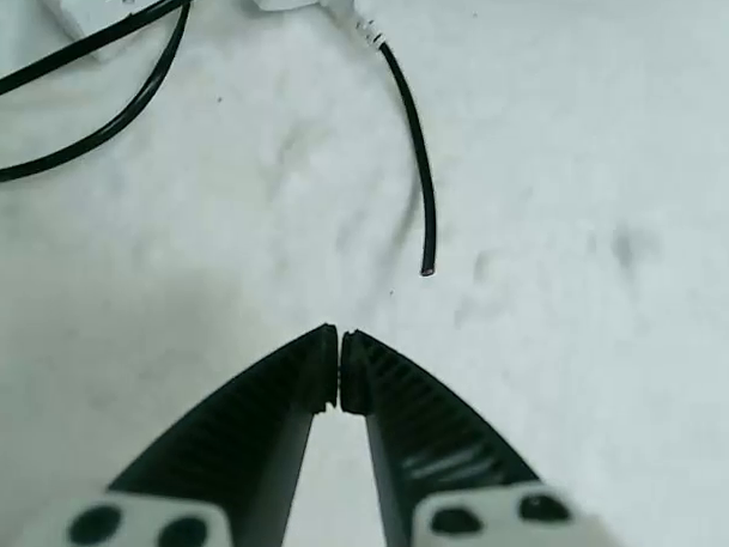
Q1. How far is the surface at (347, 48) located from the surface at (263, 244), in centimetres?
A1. 9.8 centimetres

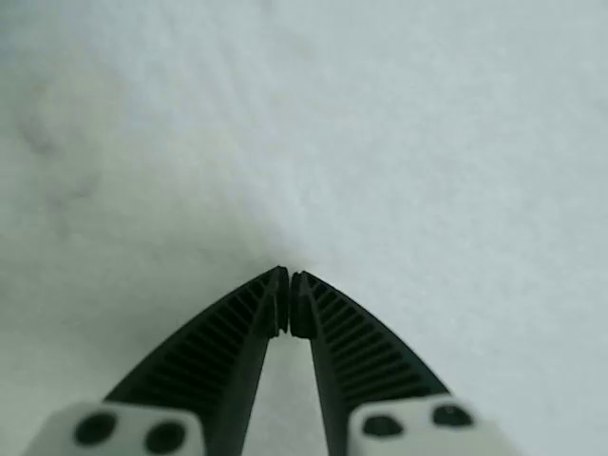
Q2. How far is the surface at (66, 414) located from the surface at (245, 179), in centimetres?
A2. 6.8 centimetres

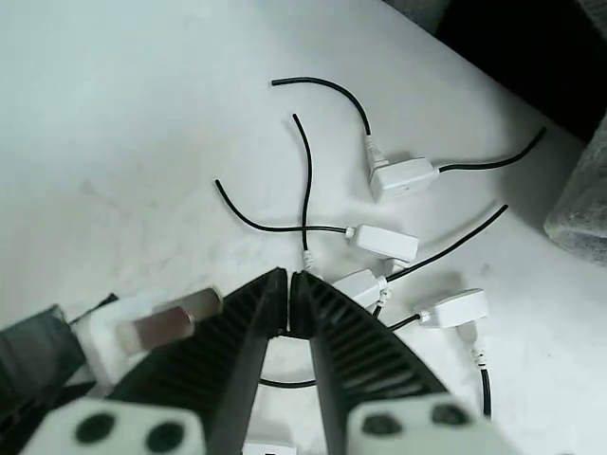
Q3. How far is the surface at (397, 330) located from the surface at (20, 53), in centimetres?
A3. 46.0 centimetres

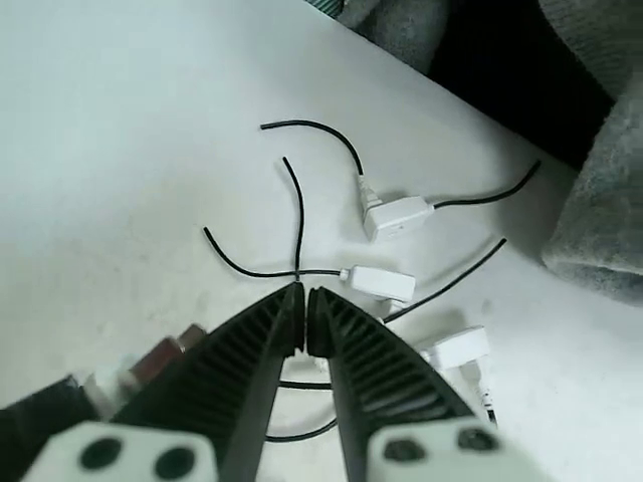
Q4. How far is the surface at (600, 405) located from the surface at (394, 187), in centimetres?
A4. 22.9 centimetres

